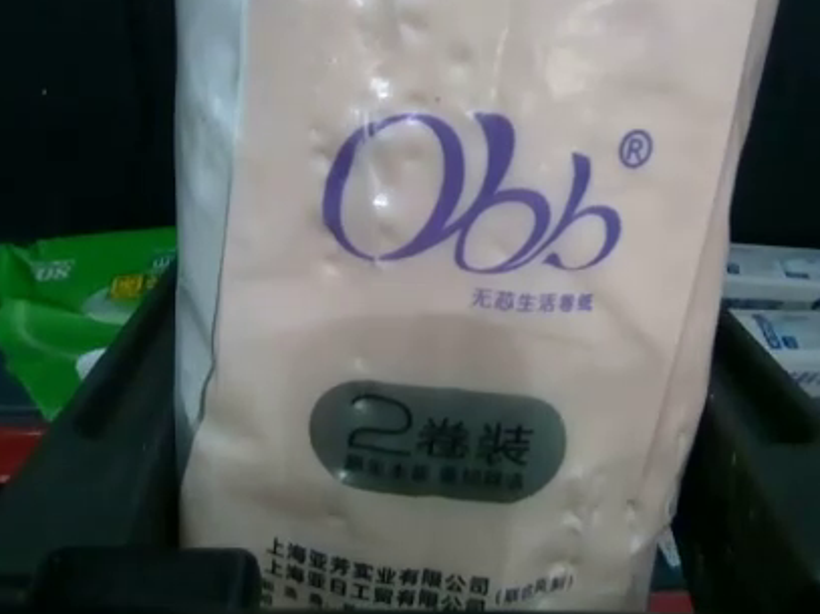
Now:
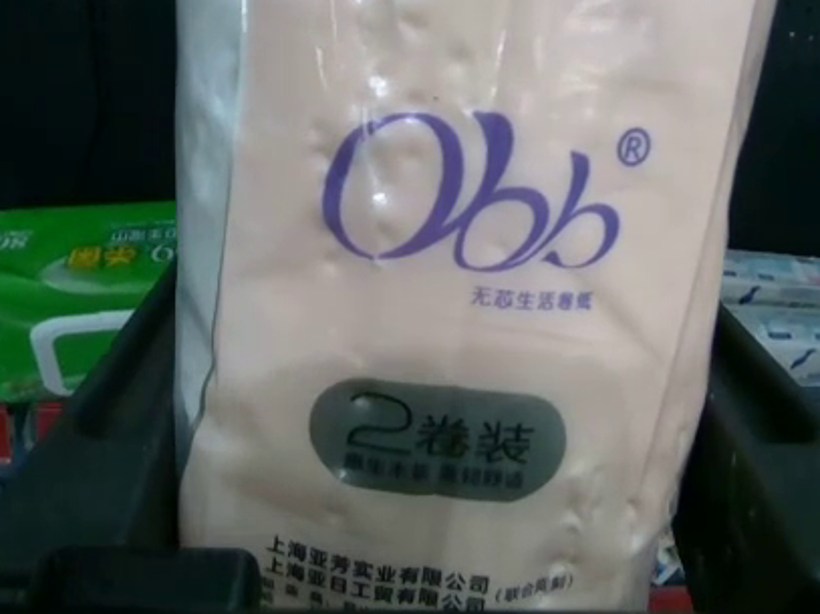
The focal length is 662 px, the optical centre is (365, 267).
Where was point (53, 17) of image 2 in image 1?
[93, 30]
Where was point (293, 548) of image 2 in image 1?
moved
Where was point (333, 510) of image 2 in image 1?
moved
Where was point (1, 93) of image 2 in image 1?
[46, 108]
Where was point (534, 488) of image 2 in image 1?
moved
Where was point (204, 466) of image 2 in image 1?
moved
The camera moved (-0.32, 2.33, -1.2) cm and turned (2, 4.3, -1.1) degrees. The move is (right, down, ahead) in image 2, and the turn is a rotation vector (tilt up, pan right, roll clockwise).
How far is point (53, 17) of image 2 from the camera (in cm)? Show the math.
In image 1: (93, 30)
Lens distortion: small
Corrected for the turn = (93, 30) rotated by (-2, -4.3, 1.1) degrees = (41, 42)
Parallax in y = 42 - 17 = 25 px
Pixels from centre = 42 - 267 = -225 px
Depth = (focal length × move down - pixels from centre × move ahead) / parallax = (662 × 2.33 - (-225) × (-1.2)) / 25 = (1542.46 - 270) / 25 = 1272.46 / 25 = 50.9 cm
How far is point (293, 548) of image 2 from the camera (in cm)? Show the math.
In image 1: it moved, so can't triangulate
Depth ≈ 8.2 cm
